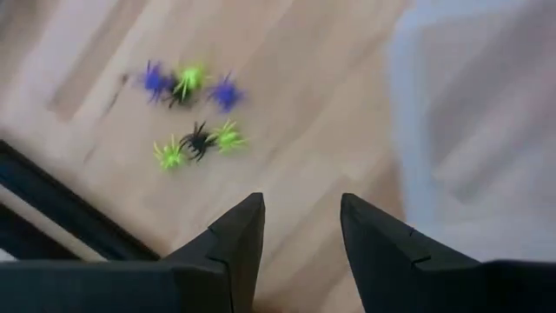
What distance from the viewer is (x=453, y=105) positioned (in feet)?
0.75

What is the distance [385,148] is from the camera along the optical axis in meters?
0.24

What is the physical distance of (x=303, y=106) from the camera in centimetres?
23.4

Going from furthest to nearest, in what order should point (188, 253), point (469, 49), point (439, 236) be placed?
point (439, 236) → point (469, 49) → point (188, 253)

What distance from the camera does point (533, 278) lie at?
1.41 inches

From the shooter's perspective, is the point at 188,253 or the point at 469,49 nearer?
the point at 188,253

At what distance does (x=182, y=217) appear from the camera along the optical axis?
259 mm

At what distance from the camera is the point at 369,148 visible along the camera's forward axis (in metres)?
0.24

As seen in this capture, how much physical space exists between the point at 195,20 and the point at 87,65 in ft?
0.33

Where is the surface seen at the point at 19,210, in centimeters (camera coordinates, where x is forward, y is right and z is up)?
(25.1, -23.5, -4.7)

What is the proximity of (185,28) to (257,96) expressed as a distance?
7.8cm

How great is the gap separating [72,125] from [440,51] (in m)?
0.31

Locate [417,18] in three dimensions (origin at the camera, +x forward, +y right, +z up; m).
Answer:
(0.217, 0.107, 0.109)

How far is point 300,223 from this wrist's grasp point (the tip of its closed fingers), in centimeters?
15.2

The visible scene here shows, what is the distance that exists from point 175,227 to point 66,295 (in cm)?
24.2

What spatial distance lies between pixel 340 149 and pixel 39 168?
271mm

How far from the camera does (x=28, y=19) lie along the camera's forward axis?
22.6 cm

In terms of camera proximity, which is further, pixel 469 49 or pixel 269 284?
pixel 269 284

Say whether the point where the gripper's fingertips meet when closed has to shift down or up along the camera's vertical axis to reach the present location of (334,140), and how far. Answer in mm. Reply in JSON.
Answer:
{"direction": "up", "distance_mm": 35}

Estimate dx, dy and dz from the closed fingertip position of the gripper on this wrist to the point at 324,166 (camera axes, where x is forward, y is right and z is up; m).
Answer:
(0.135, 0.029, 0.012)

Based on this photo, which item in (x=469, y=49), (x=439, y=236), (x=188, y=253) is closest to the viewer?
(x=188, y=253)

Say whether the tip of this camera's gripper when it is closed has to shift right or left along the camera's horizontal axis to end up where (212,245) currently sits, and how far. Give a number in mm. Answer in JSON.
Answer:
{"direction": "left", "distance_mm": 26}

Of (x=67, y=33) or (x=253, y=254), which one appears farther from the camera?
(x=67, y=33)

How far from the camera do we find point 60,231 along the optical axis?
25.5 centimetres

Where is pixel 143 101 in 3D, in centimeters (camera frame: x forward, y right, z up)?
(23.7, -11.5, 4.9)

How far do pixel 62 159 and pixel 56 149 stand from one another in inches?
0.42

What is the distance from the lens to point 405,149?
23.8 cm
